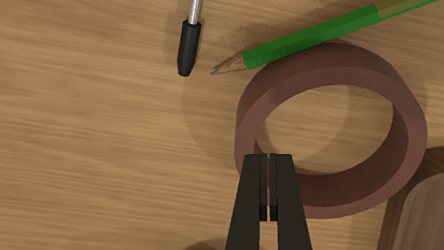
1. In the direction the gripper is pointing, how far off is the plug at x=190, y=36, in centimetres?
5.1 centimetres
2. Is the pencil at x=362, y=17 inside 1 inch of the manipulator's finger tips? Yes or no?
no
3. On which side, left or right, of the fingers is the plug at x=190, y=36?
left
